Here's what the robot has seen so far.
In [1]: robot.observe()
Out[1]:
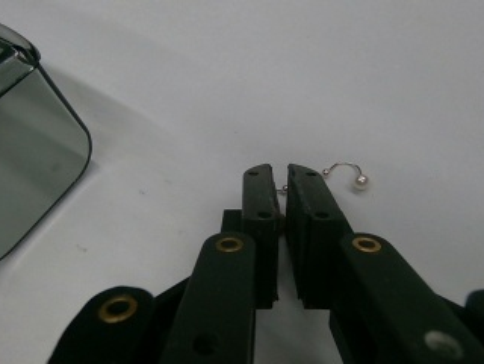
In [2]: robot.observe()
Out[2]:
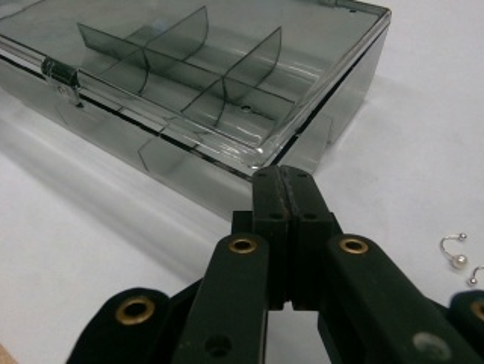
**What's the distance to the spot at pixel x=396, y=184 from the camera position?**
15.2 cm

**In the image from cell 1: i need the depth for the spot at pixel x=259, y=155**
12.5 cm

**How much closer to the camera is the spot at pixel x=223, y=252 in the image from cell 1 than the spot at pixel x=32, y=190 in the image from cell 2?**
9.6 cm

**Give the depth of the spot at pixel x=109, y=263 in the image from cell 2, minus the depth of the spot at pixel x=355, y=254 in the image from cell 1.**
7.0 cm

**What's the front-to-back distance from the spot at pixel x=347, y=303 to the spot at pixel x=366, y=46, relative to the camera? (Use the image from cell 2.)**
8.3 cm

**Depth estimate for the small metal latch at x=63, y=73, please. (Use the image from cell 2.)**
13.5 cm

